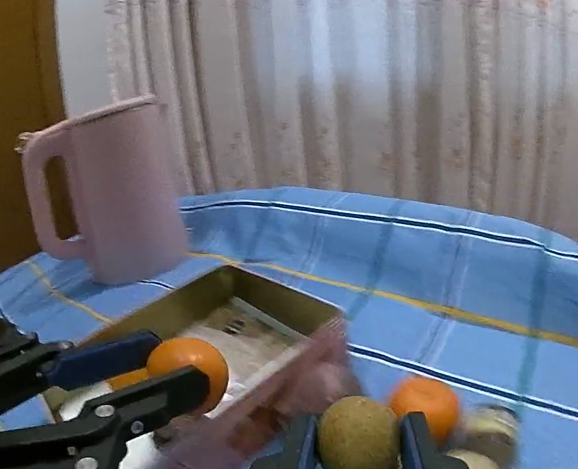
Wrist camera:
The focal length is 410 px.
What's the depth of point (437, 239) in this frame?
Estimated at 14.3in.
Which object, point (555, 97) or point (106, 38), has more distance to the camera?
Point (555, 97), I'd say.
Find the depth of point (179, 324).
13.8in or so.
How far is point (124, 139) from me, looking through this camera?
That's 17.2in.
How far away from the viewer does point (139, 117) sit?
Looks like 17.4in.
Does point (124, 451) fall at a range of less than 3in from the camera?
No
